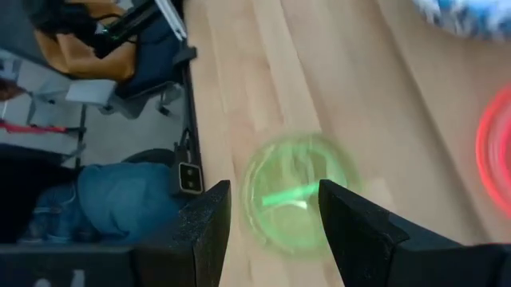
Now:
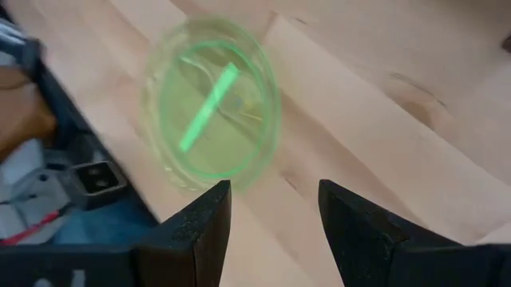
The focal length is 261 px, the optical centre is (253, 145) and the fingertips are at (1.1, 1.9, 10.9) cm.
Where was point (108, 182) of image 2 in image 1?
[195, 185]
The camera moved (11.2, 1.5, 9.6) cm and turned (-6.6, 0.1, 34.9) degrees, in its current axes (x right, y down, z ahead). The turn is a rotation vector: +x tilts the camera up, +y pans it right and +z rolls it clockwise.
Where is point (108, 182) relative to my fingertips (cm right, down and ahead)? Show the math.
Same point in image 1: (195, 185)
Lens distortion: small
With the camera's turn undone = (195, 185) rotated by (6.6, -0.1, -34.9) degrees = (220, 182)
Disparity in x = 220 - 108 = 112 px
Pixels from centre = 220 - 253 = -33 px
Depth = (focal length * move right - pixels from centre * move ahead) / disparity = (261 * 11.2 - (-33) * 9.6) / 112 = (2923.2 - (-316.8)) / 112 = 3240 / 112 = 28.9 cm
Right of the camera = (x - centre x) * depth / focal length = (108 - 253) * 28.9 / 261 = -16.1 cm
Down from the camera = (y - centre y) * depth / focal length = (182 - 145) * 28.9 / 261 = 4.1 cm
From the fingertips = (right, down, depth) - fingertips = (-16.1, 4.1, 28.9) - (1.1, 1.9, 10.9) = (-17.2, 2.2, 18.0) cm
Between the fingers? no
